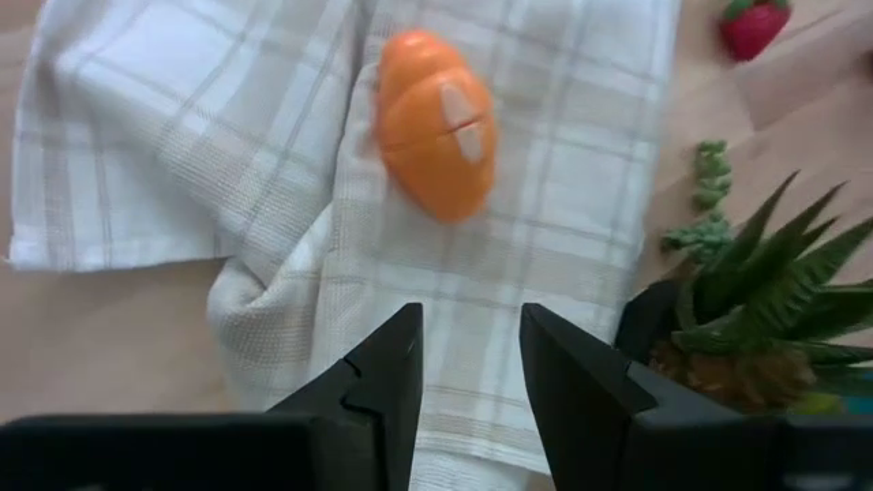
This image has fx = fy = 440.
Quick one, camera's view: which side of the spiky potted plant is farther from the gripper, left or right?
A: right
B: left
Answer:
A
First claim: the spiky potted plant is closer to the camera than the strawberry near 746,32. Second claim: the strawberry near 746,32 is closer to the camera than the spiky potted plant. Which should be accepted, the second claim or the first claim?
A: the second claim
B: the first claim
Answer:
B
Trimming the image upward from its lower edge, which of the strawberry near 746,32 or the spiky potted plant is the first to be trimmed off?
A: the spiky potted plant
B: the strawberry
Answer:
A
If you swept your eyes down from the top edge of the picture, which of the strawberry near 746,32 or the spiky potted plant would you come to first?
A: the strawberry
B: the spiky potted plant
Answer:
A
